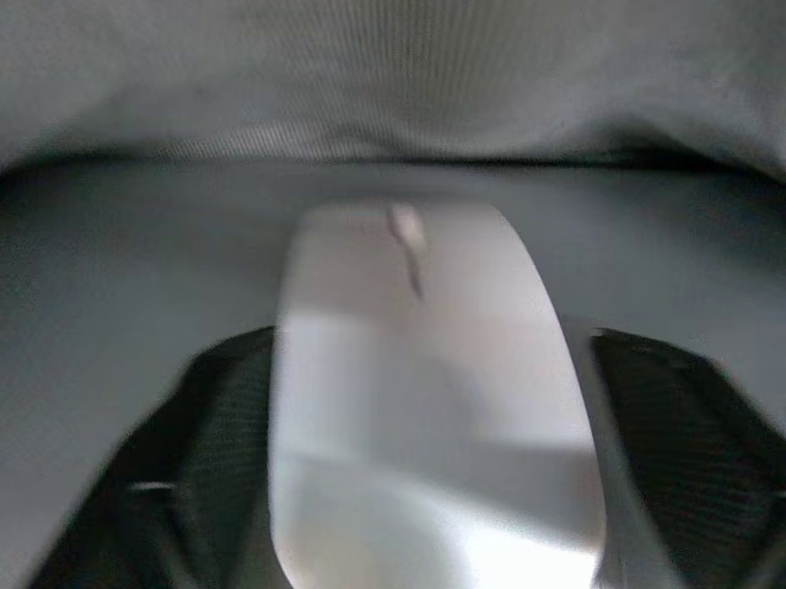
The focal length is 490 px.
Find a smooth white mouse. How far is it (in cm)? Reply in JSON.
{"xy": [435, 463], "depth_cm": 7.3}
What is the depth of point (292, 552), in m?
0.072
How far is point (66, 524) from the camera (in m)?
0.055
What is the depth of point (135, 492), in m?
0.058
